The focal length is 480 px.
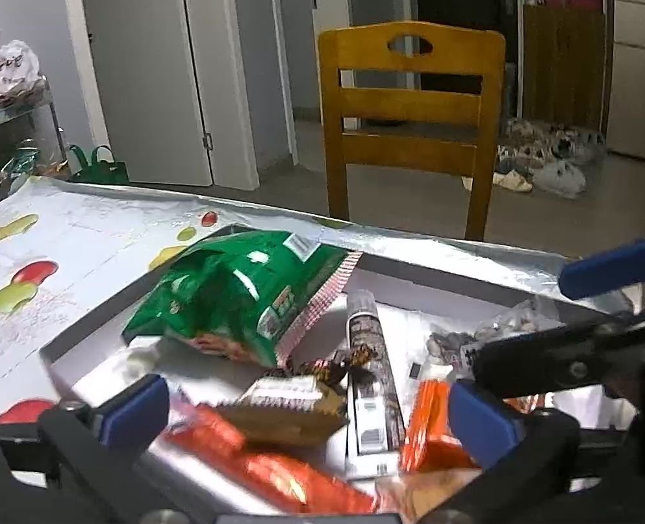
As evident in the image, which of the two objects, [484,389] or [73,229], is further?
[73,229]

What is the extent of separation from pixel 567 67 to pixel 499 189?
1.32 m

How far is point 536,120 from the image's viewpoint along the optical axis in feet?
10.00

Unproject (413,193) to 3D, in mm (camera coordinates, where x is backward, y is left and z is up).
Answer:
(-2305, -444, 332)

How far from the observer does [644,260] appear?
0.560 ft

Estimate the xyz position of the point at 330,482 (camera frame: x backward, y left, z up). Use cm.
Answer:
(-20.6, -0.4, -10.2)

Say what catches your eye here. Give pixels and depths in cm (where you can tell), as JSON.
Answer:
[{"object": "tan wrapped bar", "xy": [289, 408], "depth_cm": 21.1}, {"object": "wooden chair", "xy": [409, 119]}, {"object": "green snack bag", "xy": [243, 294], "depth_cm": 25.1}, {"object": "slim tube", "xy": [370, 352], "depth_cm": 26.5}]

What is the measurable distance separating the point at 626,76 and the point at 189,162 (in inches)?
107.14

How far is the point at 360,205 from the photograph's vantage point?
7.352ft

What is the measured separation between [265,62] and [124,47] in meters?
0.82

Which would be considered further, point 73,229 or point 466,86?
point 466,86

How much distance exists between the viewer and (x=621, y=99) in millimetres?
2483

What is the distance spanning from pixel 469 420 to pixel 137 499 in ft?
0.29

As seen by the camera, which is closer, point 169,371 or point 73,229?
point 169,371

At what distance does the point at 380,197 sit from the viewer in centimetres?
229.6

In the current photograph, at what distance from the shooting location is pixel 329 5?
3.02 metres

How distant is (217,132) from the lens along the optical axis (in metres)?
2.47

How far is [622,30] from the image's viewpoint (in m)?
2.28
